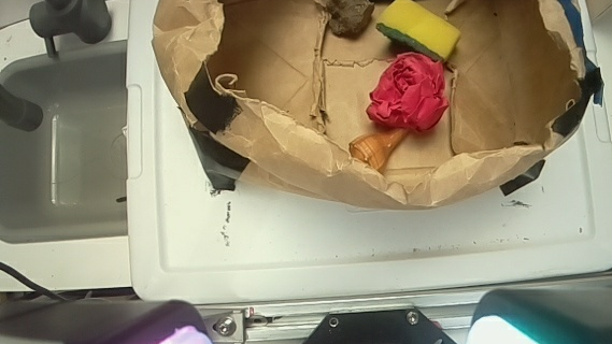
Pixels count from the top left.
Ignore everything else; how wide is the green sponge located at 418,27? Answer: 3.1 cm
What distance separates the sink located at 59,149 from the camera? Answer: 38.1 cm
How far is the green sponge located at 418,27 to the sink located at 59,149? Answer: 39.6 cm
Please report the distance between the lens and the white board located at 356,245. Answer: 28.7 cm
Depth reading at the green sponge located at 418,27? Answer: 26.1 cm
